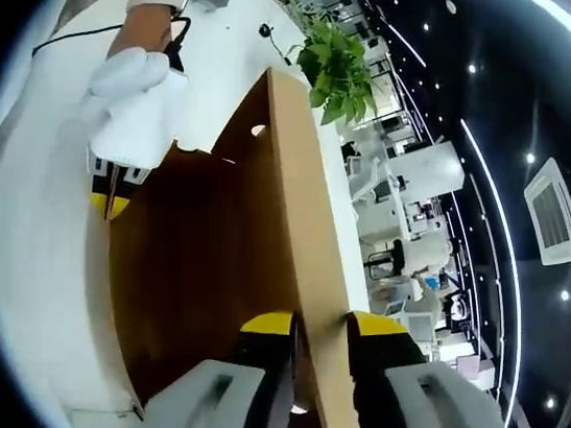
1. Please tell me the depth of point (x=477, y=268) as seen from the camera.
About 343.5 cm.
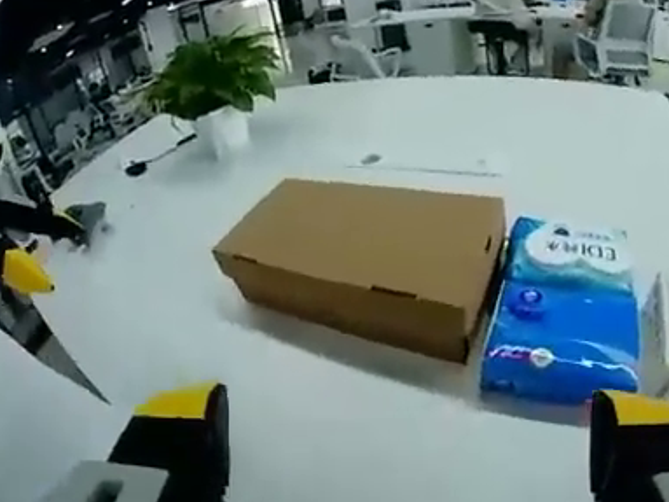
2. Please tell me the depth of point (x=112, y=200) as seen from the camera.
About 96.4 cm.
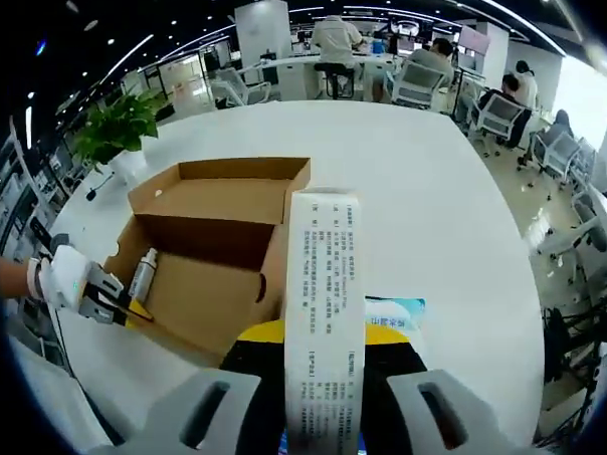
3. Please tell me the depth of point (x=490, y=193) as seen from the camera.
About 35.3 cm.
